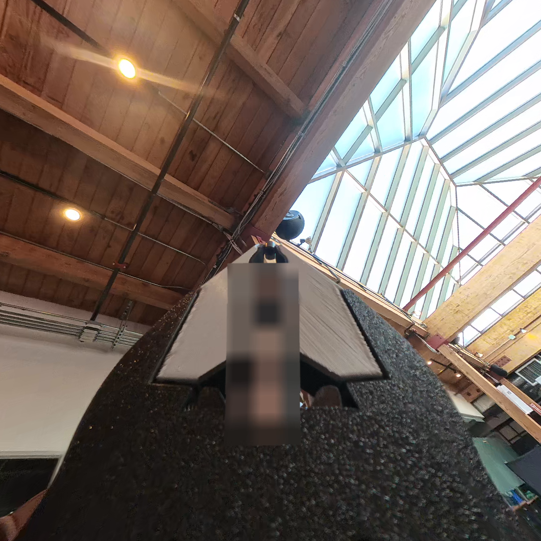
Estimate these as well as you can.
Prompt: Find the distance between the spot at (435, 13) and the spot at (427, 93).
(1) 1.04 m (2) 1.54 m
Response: 1

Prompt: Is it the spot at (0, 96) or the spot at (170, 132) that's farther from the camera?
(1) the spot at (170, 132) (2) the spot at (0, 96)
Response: 1

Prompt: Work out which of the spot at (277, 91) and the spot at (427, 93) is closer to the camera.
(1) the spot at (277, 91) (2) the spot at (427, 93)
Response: 1

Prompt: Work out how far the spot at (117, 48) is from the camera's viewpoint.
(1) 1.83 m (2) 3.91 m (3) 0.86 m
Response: 1

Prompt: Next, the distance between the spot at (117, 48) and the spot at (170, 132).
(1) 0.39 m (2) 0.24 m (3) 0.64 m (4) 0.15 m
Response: 3

